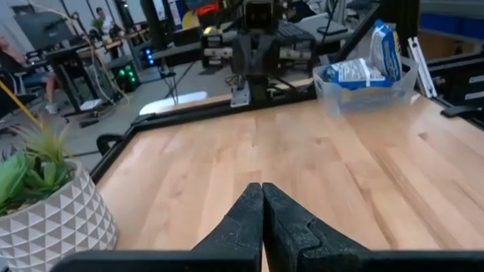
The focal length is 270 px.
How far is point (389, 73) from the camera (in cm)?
56.1
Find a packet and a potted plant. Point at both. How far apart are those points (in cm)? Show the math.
Packet: pixel (385, 49), depth ≈ 54.0 cm
Potted plant: pixel (40, 215), depth ≈ 29.9 cm
Difference in the image plane ≈ 58.7 cm
Depth difference = 54.0 - 29.9 = 24.1 cm
Total distance = sqrt(difference in the image plane^2 + depth difference^2) = sqrt(58.7^2 + 24.1^2) = 63.5 cm
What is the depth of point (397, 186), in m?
0.378
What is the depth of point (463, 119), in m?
0.485
